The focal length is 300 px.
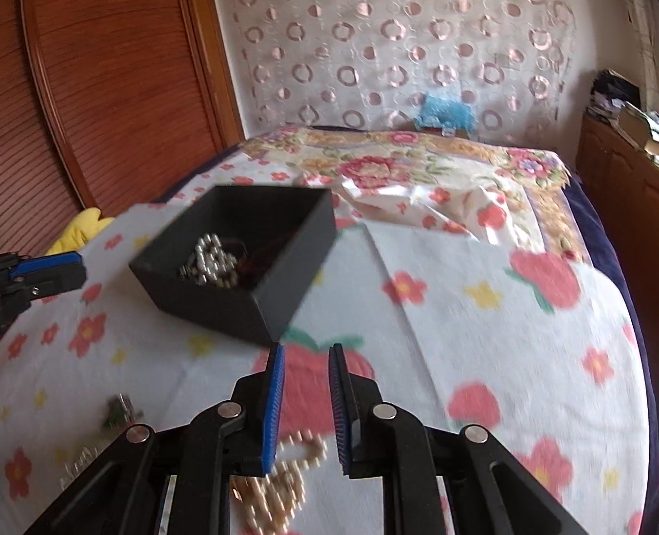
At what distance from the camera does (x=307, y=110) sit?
1942 mm

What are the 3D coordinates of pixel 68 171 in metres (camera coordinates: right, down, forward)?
(-0.756, -0.295, 0.595)

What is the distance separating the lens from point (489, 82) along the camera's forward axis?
139.7 centimetres

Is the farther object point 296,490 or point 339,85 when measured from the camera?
point 339,85

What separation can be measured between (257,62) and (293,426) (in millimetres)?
2296

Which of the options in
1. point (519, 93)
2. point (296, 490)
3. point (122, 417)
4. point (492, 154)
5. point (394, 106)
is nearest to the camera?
point (296, 490)

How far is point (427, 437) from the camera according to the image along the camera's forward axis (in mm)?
66

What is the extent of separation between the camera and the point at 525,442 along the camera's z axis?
126 millimetres

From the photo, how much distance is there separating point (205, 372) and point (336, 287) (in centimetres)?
11.9

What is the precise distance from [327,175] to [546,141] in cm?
158.7

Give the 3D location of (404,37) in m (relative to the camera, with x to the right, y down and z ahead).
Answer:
(0.491, -1.415, 1.398)

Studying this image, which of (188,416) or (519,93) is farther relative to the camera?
(519,93)

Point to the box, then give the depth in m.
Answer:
(211, 312), 0.190 m

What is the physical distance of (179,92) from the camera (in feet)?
3.105

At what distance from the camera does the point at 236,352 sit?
19.9 cm

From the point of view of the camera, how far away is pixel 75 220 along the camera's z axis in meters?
0.491

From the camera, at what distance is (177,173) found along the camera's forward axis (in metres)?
1.050

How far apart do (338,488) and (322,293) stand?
0.471 ft
